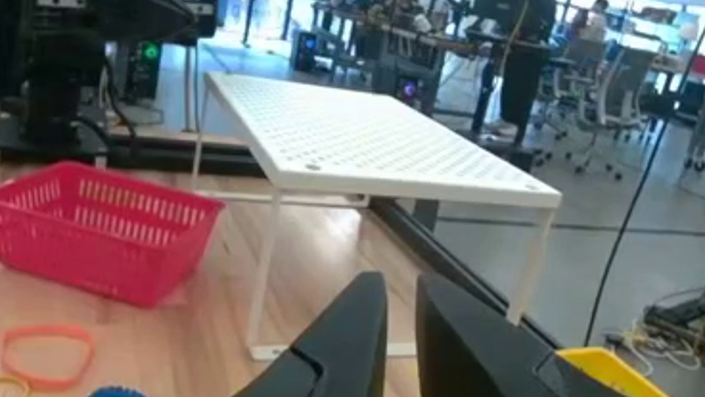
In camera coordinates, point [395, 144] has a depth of 1.6 ft.
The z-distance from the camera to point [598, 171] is 14.0 ft.
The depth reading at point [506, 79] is 11.7 ft.
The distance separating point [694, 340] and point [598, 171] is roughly 6.0 ft.
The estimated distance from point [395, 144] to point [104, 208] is 0.9 ft.
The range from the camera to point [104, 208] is 1.8 ft.
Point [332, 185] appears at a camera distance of 1.3 ft.
